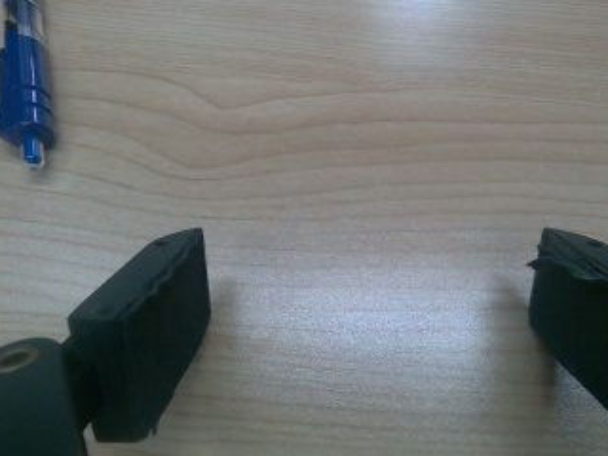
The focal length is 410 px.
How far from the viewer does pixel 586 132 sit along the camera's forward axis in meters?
0.125

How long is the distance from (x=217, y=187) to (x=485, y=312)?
0.082 m

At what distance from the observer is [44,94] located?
13.7 cm

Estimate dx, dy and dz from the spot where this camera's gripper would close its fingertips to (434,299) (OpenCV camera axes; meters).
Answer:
(0.016, 0.012, -0.008)

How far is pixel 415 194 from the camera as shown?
118 millimetres

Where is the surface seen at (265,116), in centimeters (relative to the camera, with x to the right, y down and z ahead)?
(-1.2, -3.6, 13.5)

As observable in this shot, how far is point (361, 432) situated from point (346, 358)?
0.65 inches

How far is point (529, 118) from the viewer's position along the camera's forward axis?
0.422ft

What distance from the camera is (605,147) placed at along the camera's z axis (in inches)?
4.79

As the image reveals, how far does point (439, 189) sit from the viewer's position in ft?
0.389

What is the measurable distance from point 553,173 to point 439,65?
2.14 inches

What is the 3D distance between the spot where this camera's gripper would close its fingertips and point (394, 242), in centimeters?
0.8

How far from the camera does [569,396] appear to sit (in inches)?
3.59

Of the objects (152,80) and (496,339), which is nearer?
(496,339)

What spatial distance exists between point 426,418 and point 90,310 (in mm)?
72

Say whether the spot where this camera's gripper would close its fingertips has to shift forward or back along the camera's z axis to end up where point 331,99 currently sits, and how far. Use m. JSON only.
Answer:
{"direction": "forward", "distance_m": 0.026}

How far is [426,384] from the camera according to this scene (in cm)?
9.4

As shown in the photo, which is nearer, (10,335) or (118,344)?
(118,344)

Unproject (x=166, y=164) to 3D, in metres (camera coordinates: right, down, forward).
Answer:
(-0.041, -0.019, 0.129)

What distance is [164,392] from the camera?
0.240ft

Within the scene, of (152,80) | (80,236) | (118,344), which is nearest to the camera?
(118,344)

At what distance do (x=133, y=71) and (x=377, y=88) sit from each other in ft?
0.280

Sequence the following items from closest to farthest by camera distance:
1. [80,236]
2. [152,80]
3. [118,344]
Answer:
[118,344], [80,236], [152,80]

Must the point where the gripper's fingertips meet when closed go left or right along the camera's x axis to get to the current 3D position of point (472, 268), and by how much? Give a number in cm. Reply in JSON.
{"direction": "right", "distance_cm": 2.8}

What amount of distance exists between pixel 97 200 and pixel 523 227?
4.80 inches

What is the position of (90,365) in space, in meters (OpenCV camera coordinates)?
(-0.031, 0.020, 0.063)

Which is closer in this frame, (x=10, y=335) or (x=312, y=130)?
(x=10, y=335)
